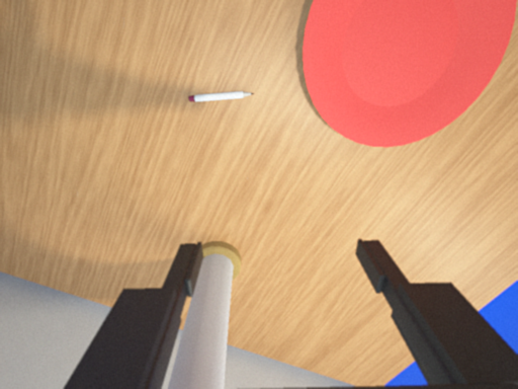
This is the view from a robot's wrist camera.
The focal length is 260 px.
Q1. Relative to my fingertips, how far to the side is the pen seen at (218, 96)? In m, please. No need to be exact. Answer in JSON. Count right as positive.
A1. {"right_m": -0.06}

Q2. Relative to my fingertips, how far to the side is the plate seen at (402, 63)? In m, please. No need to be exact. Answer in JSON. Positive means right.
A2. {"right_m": 0.19}

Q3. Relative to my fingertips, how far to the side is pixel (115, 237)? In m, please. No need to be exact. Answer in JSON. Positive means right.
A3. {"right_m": -0.27}

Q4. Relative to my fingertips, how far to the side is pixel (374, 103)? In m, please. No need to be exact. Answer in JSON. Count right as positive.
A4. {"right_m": 0.16}

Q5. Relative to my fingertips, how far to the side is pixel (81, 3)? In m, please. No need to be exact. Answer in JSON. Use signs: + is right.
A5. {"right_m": -0.23}

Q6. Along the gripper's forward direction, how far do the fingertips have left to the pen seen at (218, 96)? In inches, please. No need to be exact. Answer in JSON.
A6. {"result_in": 11}

